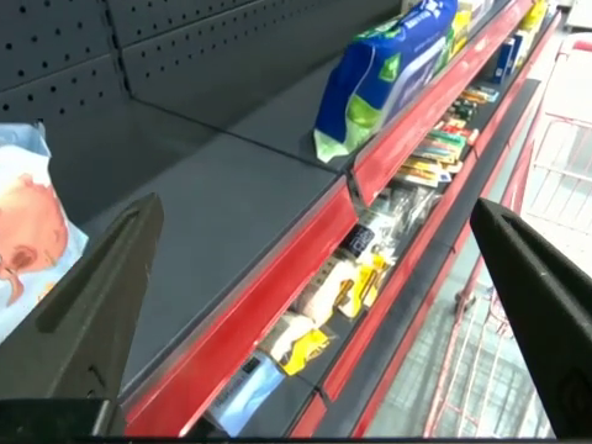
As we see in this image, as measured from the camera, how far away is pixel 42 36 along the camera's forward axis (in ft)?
1.342

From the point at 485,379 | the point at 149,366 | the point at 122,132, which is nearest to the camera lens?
the point at 149,366

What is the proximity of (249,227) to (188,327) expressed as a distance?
3.74 inches

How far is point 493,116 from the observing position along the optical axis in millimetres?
1254

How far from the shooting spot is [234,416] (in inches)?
22.83

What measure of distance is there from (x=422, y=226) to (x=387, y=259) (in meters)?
0.186

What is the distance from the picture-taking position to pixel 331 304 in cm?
71.4

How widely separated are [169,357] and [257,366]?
412mm

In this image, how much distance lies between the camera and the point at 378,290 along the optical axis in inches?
30.17

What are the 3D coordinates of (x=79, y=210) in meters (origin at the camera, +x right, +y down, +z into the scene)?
(-0.182, -0.010, 0.336)

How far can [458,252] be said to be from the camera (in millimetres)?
1437

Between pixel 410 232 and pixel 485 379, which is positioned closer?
pixel 410 232

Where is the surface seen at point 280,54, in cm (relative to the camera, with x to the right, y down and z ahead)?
(-2.3, -24.8, 60.3)

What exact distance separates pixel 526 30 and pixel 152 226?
1.613 meters

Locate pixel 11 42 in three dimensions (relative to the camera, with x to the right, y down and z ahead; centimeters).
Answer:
(-27.7, -17.5, 38.9)

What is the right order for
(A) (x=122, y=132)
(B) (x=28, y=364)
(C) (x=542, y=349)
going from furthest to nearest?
(A) (x=122, y=132)
(C) (x=542, y=349)
(B) (x=28, y=364)

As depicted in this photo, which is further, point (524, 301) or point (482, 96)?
point (482, 96)

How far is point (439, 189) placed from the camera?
1006 millimetres

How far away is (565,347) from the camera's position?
0.290 ft

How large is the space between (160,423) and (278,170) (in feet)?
0.737

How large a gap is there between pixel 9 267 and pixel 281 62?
1.518ft

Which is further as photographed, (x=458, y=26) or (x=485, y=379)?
(x=485, y=379)

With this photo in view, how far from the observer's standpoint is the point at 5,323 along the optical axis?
225 millimetres
